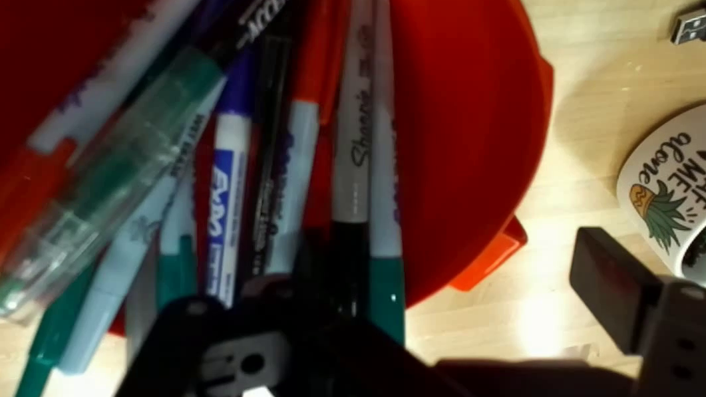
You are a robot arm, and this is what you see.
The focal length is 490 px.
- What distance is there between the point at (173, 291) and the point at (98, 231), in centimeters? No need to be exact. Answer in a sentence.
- As the crow flies, the point at (173, 291) to the point at (98, 231) is 3 cm.
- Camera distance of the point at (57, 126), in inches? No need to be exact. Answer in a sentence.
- The estimated depth of the point at (57, 126) from the camera is 4 in.
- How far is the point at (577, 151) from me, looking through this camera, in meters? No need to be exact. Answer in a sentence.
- The distance between the lens and the point at (577, 151) is 0.24 m.
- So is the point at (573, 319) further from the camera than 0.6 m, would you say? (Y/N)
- N.
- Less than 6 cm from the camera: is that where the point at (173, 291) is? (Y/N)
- N.
